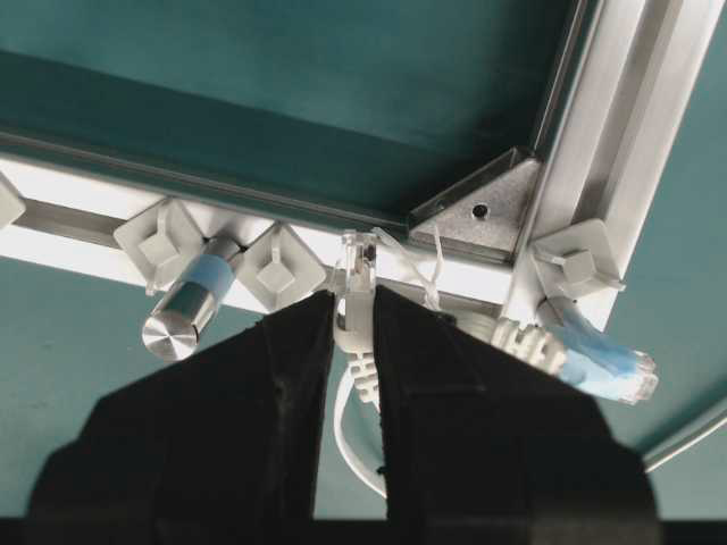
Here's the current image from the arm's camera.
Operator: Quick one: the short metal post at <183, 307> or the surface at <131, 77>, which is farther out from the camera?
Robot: I think the surface at <131, 77>.
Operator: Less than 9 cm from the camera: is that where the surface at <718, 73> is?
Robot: No
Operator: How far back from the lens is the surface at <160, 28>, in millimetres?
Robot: It's 211 mm away.
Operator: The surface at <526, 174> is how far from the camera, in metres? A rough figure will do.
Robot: The camera is 0.20 m from the surface at <526, 174>.
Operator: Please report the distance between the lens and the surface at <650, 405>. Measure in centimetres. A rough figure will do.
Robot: Around 25 cm.
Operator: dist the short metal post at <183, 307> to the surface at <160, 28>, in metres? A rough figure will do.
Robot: Approximately 0.10 m.
